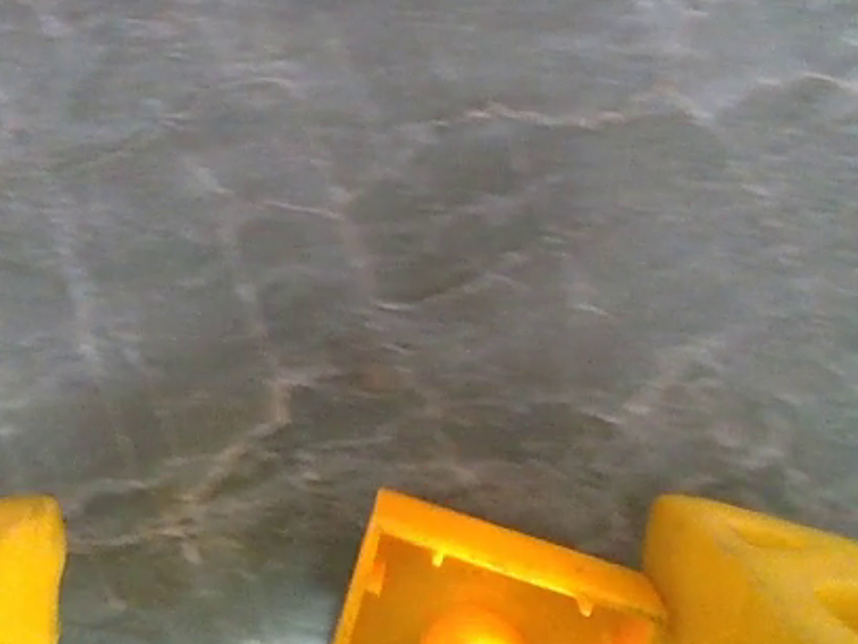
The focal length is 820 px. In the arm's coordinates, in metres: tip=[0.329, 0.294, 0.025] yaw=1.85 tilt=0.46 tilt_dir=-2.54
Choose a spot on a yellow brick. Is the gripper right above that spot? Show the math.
Yellow brick: at (481, 636)
Going straight down, the gripper lands at: (357, 532)
Error right in the image ≈ 0.014 m
Error up in the image ≈ -0.009 m
Image right, in the arm's axes = (cos(yaw), sin(yaw)) = (cos(1.85), sin(1.85)) = (-0.276, 0.961)
Image up, in the arm's axes = (-sin(yaw), cos(yaw)) = (-0.961, -0.276)
Move = error right × image right + error up × image up = 0.014 × (-0.276, 0.961) + (-0.009) × (-0.961, -0.276) = (0.005, 0.016) m
New position = tip + move = (0.329, 0.294) + (0.005, 0.016) = (0.334, 0.310) m
Length of the move = √(0.005² + 0.016²) = 0.017 m
Lined up (within 0.02 m)? 0.017 < 0.02, so yes
